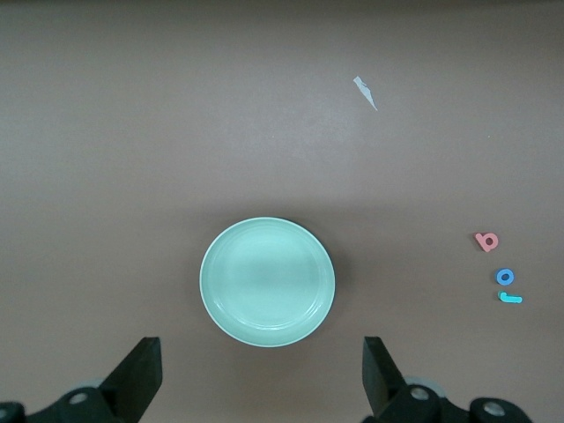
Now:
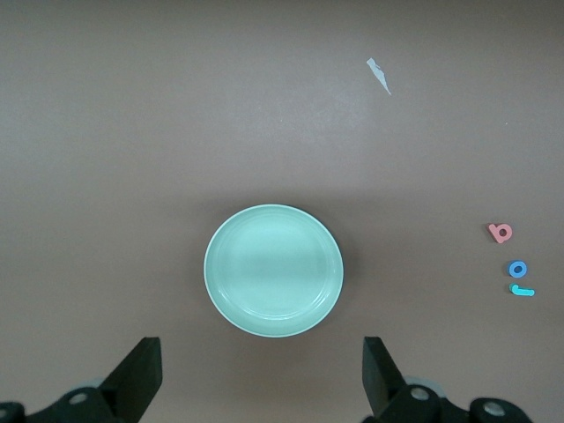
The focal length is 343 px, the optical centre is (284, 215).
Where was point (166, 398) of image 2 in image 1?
[163, 409]
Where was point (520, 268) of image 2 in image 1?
[507, 276]
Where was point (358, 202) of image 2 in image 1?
[348, 213]
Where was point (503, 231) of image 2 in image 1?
[489, 240]
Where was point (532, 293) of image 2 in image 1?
[520, 300]
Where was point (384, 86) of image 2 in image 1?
[371, 103]
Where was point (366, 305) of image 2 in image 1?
[358, 314]
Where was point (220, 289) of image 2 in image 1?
[216, 300]
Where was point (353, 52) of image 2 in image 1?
[341, 71]
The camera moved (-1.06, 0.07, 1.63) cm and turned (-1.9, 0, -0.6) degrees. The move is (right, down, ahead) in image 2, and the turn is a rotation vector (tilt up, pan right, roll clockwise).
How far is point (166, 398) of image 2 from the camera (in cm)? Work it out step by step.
In image 1: (163, 409)
Lens distortion: small
With the camera's turn undone = (163, 409) rotated by (1.9, 0, 0.6) degrees = (163, 393)
Disparity in y = 393 - 398 = -5 px, too small to triangulate
Depth by eye ≈ 56.7 cm
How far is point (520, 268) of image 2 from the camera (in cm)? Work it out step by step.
In image 1: (507, 276)
Lens distortion: small
With the camera's turn undone = (507, 276) rotated by (1.9, 0, 0.6) degrees = (505, 267)
Disparity in x = 505 - 520 = -15 px
Pixels from centre = 505 - 284 = 221 px
Depth = (focal length * move right - pixels from centre * move ahead) / disparity = (343 * (-1.06) - 221 * 1.63) / (-15) = (-363.58 - 360.23) / (-15) = -723.81 / (-15) = 48.3 cm
